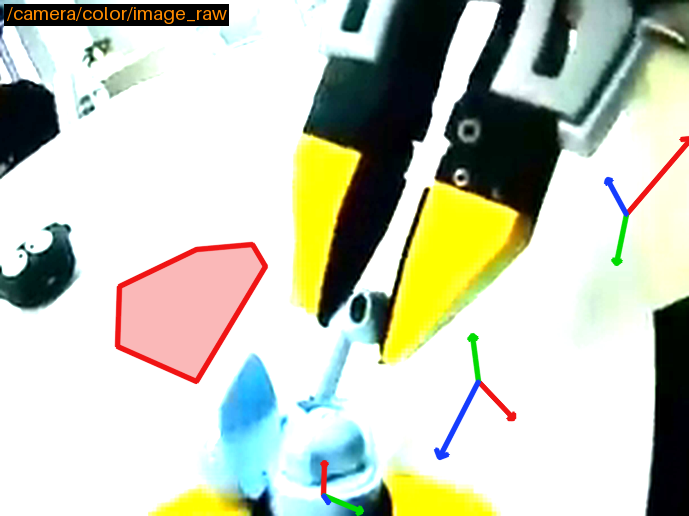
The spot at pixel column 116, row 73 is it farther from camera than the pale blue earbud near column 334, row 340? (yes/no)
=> yes
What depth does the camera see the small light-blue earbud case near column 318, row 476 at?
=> 8.0 centimeters
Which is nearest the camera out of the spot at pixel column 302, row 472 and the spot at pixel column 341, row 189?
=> the spot at pixel column 302, row 472
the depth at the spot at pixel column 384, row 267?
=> 20.3 centimeters
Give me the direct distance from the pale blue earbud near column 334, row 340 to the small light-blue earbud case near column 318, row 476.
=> 4.4 centimeters
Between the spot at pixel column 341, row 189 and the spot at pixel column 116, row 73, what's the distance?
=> 433.2 centimeters
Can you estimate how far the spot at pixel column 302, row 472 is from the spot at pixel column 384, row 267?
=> 13.0 centimeters
